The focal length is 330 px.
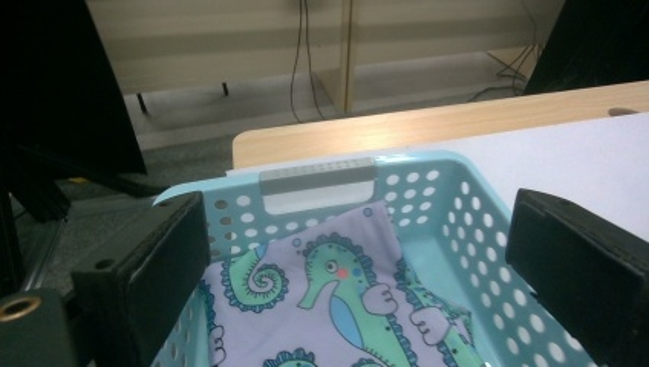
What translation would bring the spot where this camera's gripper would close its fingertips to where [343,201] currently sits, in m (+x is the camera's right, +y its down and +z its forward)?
(0.004, 0.006, 0.137)

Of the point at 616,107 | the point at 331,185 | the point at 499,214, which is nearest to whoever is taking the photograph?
the point at 499,214

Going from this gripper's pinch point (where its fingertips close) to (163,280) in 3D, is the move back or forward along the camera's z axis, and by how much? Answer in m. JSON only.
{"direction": "back", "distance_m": 0.043}

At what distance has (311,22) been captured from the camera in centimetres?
131.6

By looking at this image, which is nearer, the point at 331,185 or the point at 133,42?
the point at 331,185

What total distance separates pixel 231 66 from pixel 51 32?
1.988ft

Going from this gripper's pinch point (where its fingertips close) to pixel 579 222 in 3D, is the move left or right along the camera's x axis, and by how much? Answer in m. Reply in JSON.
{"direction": "right", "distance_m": 0.046}

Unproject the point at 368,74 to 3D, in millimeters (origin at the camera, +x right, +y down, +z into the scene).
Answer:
(252, -644, 1950)

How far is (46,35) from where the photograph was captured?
32.62 inches

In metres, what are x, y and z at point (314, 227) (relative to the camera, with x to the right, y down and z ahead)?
(-0.008, 0.032, 0.246)

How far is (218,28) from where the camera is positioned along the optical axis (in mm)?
1229

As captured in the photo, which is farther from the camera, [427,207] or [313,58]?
[313,58]

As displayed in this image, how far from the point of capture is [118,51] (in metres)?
1.191

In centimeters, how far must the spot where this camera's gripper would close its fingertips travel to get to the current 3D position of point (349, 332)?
12.7

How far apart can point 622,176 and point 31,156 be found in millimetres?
1373

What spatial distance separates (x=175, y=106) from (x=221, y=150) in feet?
1.565

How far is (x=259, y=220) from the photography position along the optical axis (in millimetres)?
239

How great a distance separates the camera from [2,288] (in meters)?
0.909

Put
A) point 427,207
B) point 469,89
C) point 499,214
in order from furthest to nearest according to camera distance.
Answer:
point 469,89 → point 427,207 → point 499,214

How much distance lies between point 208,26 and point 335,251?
1.242m

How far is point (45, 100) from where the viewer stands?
3.089 ft

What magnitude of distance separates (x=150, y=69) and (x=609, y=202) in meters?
1.412

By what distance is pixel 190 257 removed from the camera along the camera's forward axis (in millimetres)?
84

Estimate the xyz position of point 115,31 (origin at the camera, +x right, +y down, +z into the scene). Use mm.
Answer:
(-730, -531, 1146)

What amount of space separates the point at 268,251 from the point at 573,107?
19.72 inches

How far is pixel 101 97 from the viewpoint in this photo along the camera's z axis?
957mm

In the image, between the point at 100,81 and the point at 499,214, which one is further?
the point at 100,81
